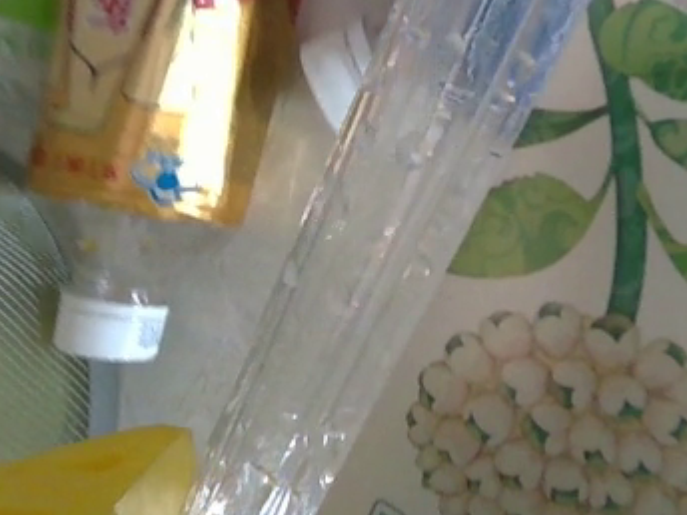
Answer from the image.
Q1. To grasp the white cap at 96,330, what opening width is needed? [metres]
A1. 0.017 m.

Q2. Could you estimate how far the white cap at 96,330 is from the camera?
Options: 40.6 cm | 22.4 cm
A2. 22.4 cm

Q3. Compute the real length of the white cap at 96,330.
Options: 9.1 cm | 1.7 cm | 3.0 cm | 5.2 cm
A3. 3.0 cm

